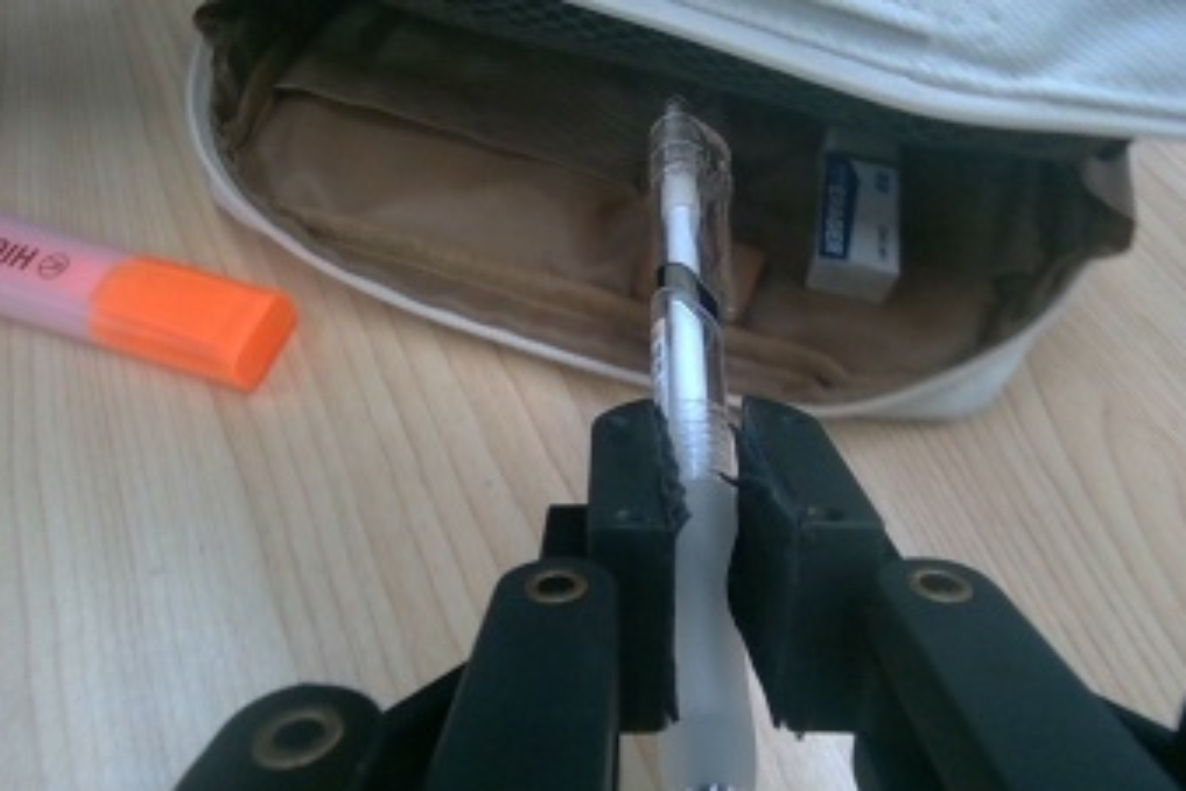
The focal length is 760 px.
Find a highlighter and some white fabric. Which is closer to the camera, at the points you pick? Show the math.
Highlighter: pixel (145, 306), depth ≈ 17.5 cm
White fabric: pixel (1114, 68), depth ≈ 10.6 cm
Compare the depths: 10.6 < 17.5
Closer to the camera: white fabric
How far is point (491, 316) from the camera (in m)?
0.176
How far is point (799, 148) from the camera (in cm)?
19.1
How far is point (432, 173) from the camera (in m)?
0.196
